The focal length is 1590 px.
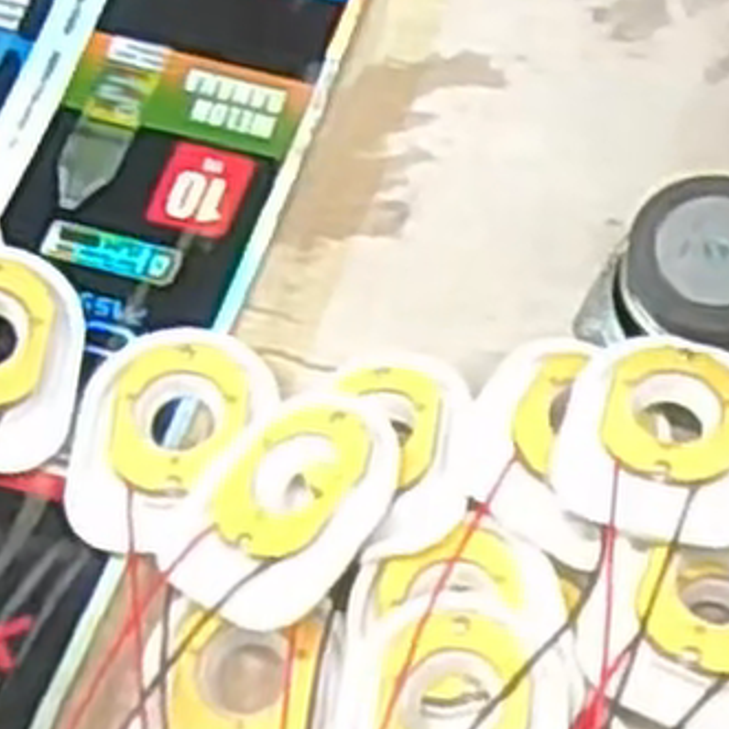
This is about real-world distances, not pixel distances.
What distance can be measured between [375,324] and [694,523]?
10.4cm

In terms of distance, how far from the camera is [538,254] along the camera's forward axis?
0.420 m

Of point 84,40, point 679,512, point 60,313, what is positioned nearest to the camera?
point 679,512

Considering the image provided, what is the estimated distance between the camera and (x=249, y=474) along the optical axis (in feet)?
1.242

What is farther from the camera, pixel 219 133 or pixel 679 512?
pixel 219 133

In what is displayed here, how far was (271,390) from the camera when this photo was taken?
1.319 ft

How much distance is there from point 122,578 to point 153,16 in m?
0.171

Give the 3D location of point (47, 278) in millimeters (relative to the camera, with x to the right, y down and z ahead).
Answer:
(-80, -22, 413)

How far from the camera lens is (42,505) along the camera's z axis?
39.7 cm

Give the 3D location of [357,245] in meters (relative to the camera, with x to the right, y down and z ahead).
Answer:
(-0.002, -0.032, 0.427)

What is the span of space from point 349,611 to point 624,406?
7.9 centimetres

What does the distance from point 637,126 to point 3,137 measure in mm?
176

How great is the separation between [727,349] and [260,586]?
125mm

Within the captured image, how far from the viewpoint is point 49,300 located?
1.344ft

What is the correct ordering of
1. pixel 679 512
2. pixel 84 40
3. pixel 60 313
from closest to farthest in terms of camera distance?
pixel 679 512 → pixel 60 313 → pixel 84 40

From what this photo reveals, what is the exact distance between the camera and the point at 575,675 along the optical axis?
344 millimetres

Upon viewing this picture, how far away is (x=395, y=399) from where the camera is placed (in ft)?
1.267

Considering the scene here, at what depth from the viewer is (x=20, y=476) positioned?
15.71 inches

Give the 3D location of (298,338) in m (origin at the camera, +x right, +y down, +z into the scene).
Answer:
(-0.017, -0.007, 0.413)

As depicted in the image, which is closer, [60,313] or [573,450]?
[573,450]

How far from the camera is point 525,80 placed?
1.459ft

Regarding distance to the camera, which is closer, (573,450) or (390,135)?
(573,450)

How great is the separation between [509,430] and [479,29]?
5.29 inches
